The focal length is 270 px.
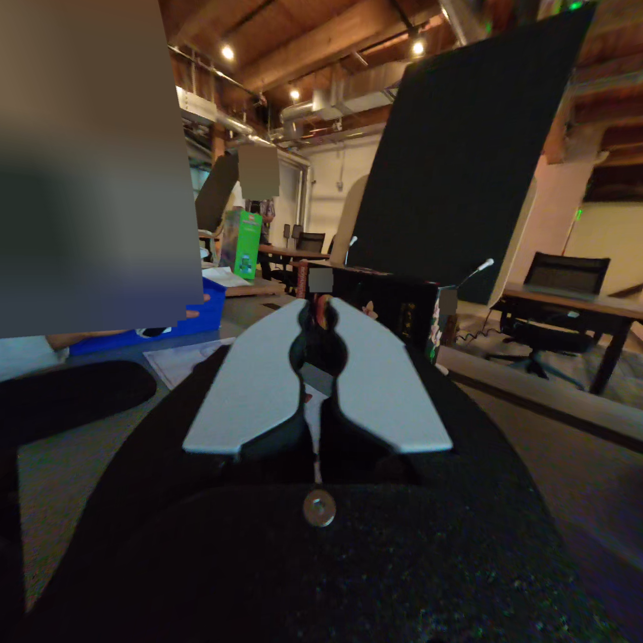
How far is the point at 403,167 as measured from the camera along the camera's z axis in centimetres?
51.4

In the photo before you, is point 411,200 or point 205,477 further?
point 411,200

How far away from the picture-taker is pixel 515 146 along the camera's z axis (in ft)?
1.32

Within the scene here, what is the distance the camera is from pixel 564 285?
205.3 centimetres

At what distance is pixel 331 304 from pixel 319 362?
390mm

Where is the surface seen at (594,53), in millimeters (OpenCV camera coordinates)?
(3303, -3238, 3263)

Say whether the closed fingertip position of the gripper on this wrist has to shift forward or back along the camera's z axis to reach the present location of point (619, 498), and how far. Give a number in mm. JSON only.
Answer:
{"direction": "forward", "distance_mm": 147}

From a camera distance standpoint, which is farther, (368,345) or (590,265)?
(590,265)

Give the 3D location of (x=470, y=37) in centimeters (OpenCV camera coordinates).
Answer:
(127.3, -243.3, 230.7)

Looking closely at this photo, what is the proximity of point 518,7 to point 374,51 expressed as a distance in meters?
2.52

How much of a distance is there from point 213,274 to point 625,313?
1760mm

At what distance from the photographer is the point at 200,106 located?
417.1cm

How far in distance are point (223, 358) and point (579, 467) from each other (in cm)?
45.3

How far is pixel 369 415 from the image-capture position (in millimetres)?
70

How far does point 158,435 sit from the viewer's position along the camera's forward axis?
0.214 ft

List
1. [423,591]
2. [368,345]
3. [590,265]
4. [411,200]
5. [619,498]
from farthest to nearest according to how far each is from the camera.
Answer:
1. [590,265]
2. [411,200]
3. [619,498]
4. [368,345]
5. [423,591]

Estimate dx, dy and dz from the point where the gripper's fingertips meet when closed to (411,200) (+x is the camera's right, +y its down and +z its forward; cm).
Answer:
(16.6, -21.2, 35.2)

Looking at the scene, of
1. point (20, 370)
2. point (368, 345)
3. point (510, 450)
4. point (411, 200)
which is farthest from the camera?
point (411, 200)

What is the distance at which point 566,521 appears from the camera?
25.6 centimetres

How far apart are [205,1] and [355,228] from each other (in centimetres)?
408.2

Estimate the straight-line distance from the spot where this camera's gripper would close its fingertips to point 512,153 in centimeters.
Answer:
45.8

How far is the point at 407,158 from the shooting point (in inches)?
20.15

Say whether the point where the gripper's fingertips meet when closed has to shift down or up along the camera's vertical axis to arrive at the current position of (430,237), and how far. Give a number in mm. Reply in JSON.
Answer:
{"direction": "up", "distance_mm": 135}

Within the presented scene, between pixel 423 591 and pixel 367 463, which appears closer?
pixel 423 591

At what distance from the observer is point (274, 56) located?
12.718 feet

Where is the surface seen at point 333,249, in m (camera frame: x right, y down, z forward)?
(0.027, -0.162, 0.605)

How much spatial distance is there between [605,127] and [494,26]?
12.146ft
